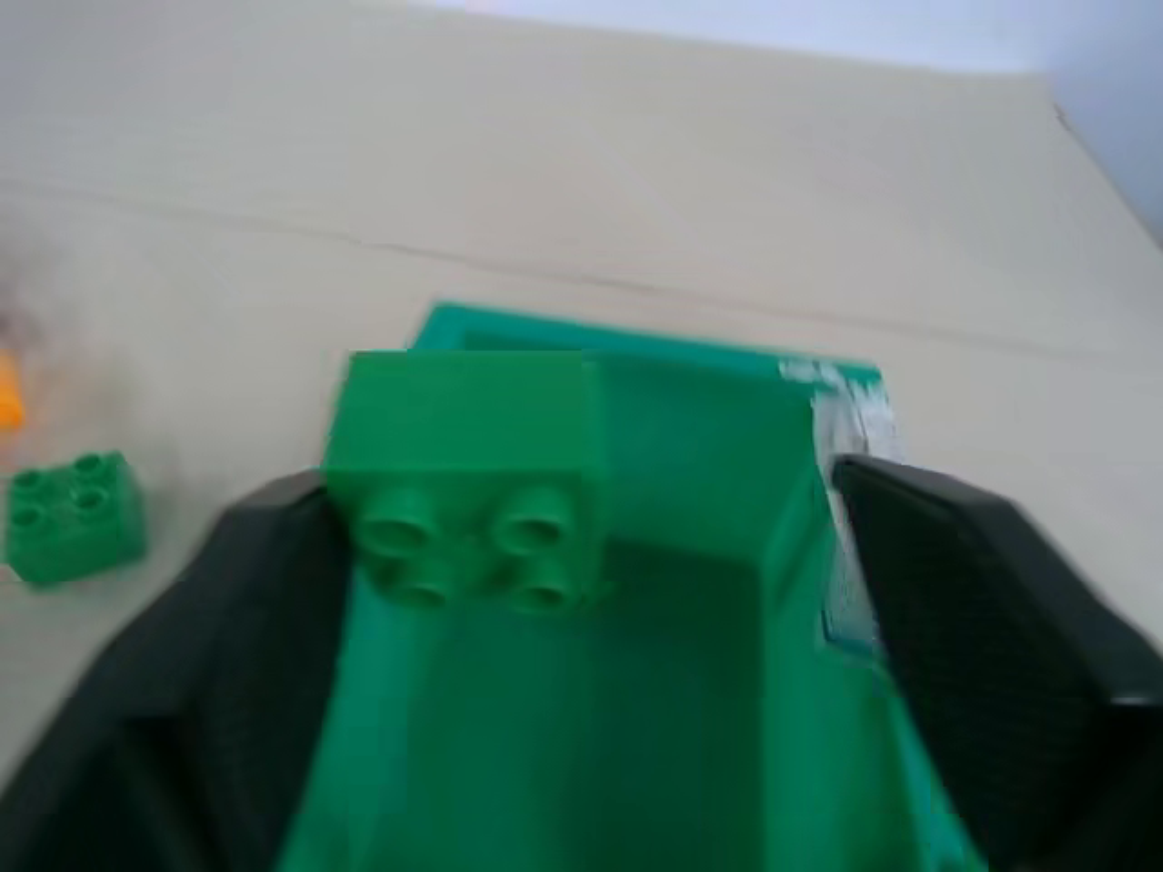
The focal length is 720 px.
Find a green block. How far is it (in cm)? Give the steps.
Position in the image: (75, 516)
Endpoints: (59, 468), (85, 574)
Apparent size = sqrt((85 - 59)**2 + (574 - 468)**2) = 109 px
Real size ~ 3.4 cm
Depth = focal length * real size / apparent size = 720 * 3.4 / 109 = 22.5 cm
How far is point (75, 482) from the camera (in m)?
0.220
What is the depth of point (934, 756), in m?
0.074
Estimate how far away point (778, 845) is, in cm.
17.5
